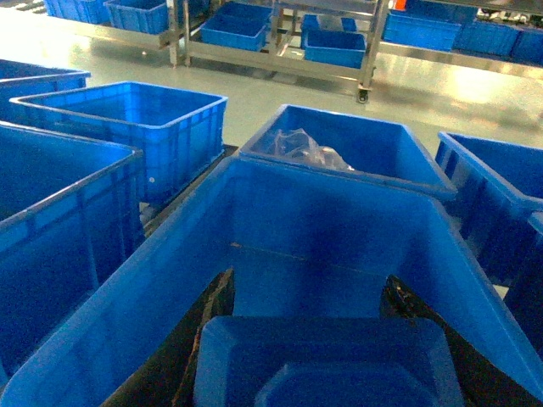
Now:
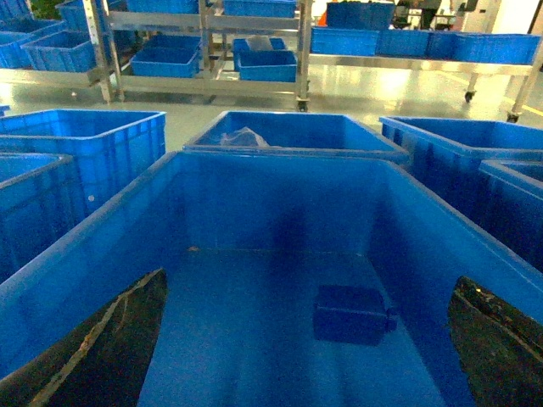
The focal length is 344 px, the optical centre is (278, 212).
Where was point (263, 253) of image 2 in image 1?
[297, 260]
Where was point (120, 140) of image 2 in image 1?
[184, 127]
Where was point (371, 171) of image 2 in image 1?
[414, 205]
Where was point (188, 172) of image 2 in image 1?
[241, 177]
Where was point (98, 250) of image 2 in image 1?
[160, 262]
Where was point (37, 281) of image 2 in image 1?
[116, 296]
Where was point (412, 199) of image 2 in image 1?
[447, 249]
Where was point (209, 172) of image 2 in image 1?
[260, 180]
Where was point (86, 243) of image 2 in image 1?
[152, 259]
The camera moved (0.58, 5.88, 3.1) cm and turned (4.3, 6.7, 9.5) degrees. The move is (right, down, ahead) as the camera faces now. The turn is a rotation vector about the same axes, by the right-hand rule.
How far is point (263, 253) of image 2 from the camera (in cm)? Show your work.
In image 1: (297, 260)
Lens distortion: small
Without the rotation = (297, 260) rotated by (-4.3, -6.7, -9.5) degrees = (267, 286)
Disparity in y = 286 - 253 = 33 px
Pixels from centre = 286 - 212 = 74 px
Depth = (focal length × move down - pixels from centre × move ahead) / disparity = (344 × 5.88 - 74 × 3.1) / 33 = (2022.72 - 229.4) / 33 = 1793.32 / 33 = 54.3 cm
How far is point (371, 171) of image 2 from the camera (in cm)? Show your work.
In image 1: (414, 205)
Lens distortion: small
Without the rotation = (414, 205) rotated by (-4.3, -6.7, -9.5) degrees = (369, 212)
Disparity in y = 212 - 171 = 41 px
Pixels from centre = 212 - 212 = 0 px
Depth = (focal length × move down - pixels from centre × move ahead) / disparity = (344 × 5.88 - 0 × 3.1) / 41 = (2022.72 - 0) / 41 = 2022.72 / 41 = 49.3 cm
